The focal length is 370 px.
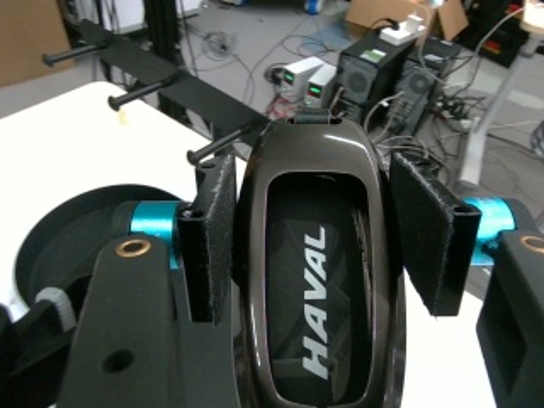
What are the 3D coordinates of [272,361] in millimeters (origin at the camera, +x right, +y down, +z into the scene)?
(0, 38, 88)

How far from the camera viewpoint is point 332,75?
1.608 m

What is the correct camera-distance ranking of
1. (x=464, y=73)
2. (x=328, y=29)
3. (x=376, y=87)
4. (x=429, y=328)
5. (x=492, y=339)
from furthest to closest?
(x=328, y=29) → (x=464, y=73) → (x=376, y=87) → (x=429, y=328) → (x=492, y=339)

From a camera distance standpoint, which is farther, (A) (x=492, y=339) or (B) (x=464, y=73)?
(B) (x=464, y=73)

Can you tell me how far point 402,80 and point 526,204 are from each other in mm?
659

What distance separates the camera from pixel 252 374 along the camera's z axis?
87 millimetres

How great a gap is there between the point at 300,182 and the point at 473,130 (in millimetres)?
1697

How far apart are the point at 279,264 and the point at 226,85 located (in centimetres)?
183.7

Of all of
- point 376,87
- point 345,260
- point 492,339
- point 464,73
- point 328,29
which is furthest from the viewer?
point 328,29

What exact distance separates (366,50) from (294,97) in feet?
1.246

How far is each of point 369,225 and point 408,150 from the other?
152.7cm

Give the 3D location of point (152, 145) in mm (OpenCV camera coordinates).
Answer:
(-154, -75, 478)

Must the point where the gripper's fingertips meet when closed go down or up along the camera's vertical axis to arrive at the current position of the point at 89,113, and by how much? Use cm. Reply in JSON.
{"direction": "up", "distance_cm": 13.5}

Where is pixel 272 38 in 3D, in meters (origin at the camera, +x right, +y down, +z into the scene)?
(0.007, -1.013, 2.251)

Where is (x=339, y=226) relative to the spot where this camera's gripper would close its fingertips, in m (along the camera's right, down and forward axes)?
(0.006, -0.002, -0.011)

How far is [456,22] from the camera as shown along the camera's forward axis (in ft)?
6.663

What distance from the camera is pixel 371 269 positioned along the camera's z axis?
93 mm

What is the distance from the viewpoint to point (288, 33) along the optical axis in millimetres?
2328

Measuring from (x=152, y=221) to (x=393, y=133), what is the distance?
1586mm

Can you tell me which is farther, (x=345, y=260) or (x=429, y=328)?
(x=429, y=328)

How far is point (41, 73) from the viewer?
155.5 cm

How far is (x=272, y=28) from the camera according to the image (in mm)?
2360

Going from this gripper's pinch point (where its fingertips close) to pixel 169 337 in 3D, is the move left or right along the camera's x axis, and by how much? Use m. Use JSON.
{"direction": "left", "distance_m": 0.027}

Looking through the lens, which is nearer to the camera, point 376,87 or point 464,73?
point 376,87

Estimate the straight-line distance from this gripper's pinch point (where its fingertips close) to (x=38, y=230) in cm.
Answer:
31.4

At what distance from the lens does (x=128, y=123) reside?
1.671 ft

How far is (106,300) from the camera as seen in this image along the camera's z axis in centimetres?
6.2
